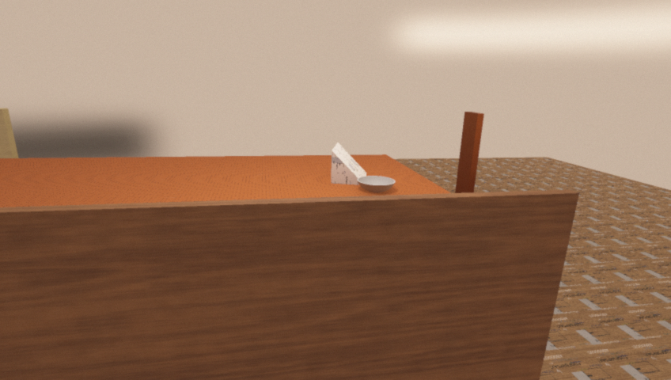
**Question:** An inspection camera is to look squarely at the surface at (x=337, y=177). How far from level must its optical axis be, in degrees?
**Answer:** ~0°

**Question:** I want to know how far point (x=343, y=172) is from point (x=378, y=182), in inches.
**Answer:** ~3.8 inches

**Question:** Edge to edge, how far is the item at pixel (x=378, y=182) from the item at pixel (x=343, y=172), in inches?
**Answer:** ~0.6 inches

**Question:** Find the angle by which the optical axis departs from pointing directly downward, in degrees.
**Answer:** ~74°

